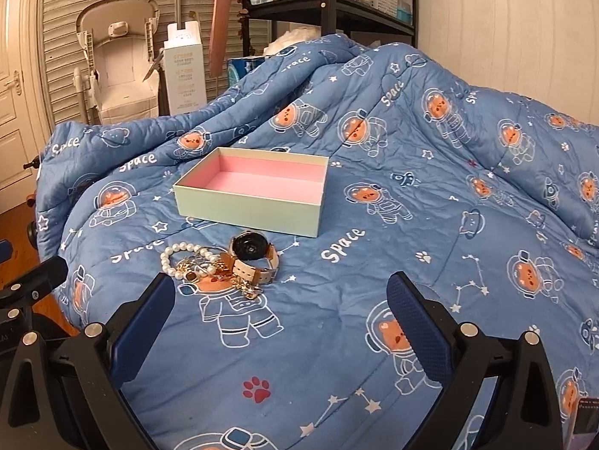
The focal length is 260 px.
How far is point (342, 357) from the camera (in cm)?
18.6
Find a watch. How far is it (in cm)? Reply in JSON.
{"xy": [252, 249], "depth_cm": 29.3}
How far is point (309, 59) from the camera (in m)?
0.554
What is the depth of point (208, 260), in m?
0.288
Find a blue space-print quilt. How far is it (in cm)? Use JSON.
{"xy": [429, 222], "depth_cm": 34.2}
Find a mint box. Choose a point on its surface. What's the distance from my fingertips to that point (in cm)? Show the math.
Where the fingertips would meet: at (281, 270), depth ≈ 12.9 cm
Mint box: at (252, 209), depth ≈ 32.5 cm
Forward = object depth − fingertip depth = 32.5 − 12.9 = 19.6 cm
Right of the fingertips ≈ -3.5 cm
Down from the fingertips ≈ -2.3 cm
Distance = √(forward² + right² + down²) = √(19.6² + (-3.5)² + (-2.3)²) = 20.0 cm
